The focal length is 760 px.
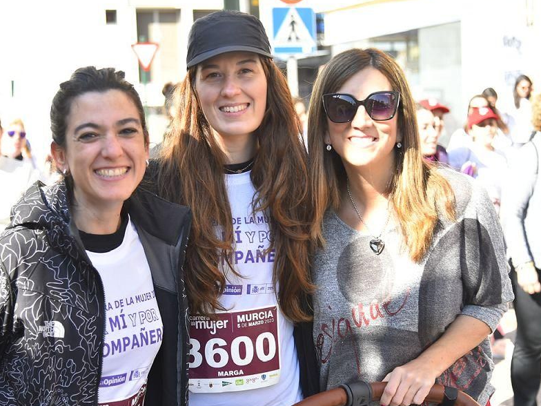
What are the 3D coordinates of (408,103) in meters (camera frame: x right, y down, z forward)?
(0.49, -0.35, 2.72)

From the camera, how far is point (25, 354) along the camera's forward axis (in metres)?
2.13

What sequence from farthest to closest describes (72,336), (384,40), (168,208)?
(384,40) > (168,208) > (72,336)

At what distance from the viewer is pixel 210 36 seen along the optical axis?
2.72 metres

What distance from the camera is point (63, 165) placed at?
2.43 m

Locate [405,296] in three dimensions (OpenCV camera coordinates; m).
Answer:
(0.45, 0.31, 2.56)

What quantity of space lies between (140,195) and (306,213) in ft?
1.98

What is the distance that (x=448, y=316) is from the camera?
2578 millimetres

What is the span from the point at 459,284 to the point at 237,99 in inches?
39.8

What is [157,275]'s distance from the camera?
98.0 inches

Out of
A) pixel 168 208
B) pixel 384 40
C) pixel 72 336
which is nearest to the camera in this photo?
pixel 72 336

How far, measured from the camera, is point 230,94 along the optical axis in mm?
2740

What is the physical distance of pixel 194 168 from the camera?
2805 millimetres

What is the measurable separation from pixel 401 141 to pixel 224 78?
67 centimetres

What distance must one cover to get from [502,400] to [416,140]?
3528 mm

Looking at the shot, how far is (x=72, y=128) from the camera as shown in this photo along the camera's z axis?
2.34m

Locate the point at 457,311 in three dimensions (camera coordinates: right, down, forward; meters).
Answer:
(0.63, 0.37, 2.60)

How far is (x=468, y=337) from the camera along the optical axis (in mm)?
2543

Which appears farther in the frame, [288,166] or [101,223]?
[288,166]

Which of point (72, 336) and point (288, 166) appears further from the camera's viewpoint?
point (288, 166)

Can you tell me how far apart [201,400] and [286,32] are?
634 centimetres

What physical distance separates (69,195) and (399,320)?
115 centimetres

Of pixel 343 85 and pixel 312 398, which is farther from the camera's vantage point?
pixel 343 85
